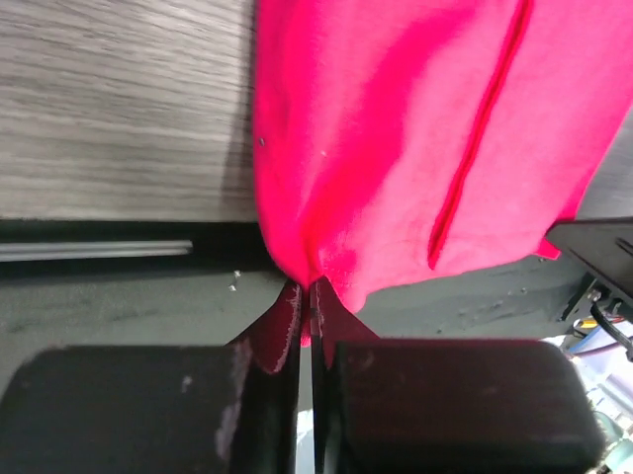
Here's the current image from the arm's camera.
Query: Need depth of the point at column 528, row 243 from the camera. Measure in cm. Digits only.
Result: 23.4
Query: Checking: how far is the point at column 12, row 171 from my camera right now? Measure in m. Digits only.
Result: 0.097
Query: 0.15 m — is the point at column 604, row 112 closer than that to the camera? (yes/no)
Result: no
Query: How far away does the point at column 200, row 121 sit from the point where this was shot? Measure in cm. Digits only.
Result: 11.2
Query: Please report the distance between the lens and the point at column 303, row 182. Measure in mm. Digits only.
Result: 133
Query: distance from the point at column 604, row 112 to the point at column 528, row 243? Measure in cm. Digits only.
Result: 8.0
